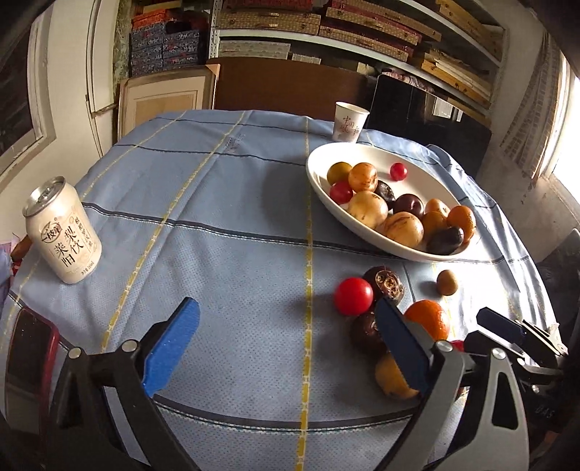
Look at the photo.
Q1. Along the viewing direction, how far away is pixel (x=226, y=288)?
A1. 176 mm

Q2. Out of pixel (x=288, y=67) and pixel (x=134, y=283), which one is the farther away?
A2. pixel (x=288, y=67)

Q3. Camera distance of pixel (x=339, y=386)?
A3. 132 mm

